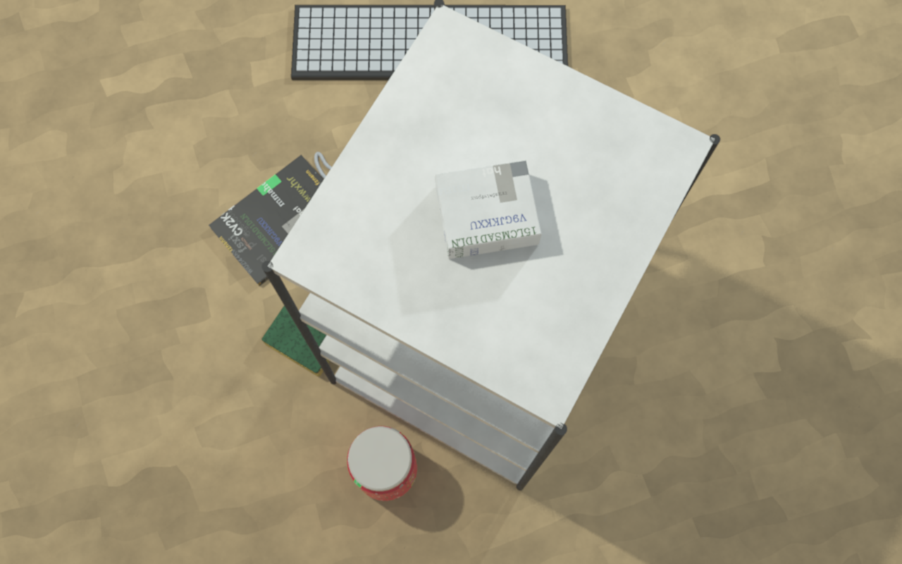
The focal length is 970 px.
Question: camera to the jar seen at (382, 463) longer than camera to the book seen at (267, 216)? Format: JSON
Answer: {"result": false}

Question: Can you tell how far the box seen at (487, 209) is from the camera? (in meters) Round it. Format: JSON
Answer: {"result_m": 0.9}

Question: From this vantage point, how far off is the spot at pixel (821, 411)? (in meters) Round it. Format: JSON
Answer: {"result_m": 1.4}

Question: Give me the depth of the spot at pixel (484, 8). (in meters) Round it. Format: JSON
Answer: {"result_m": 1.5}

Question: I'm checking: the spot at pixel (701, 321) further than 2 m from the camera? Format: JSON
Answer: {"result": false}

